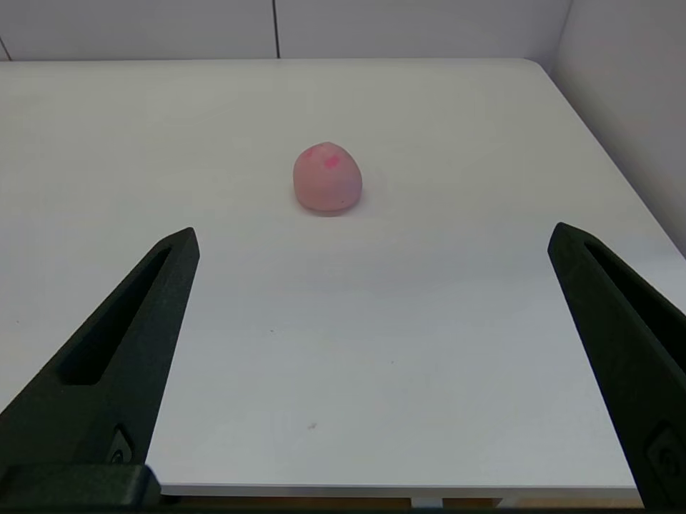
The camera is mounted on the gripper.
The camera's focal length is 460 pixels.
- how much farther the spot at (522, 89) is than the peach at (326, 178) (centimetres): 20.3
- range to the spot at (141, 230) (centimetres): 38.3
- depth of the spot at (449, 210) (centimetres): 40.8
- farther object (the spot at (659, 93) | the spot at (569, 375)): spot at (659, 93)
